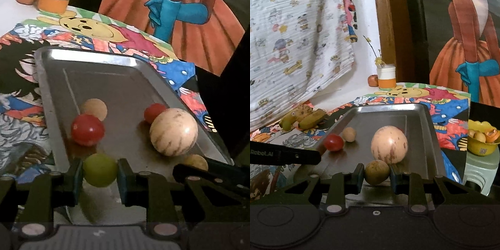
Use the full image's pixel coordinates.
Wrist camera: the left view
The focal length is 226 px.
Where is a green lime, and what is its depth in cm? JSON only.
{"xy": [100, 170], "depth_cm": 14.3}
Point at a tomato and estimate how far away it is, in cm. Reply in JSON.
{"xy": [87, 129], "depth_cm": 20.0}
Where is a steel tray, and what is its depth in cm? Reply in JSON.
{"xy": [85, 57], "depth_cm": 35.6}
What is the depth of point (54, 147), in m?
0.183
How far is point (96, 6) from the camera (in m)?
0.804
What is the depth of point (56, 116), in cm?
23.3
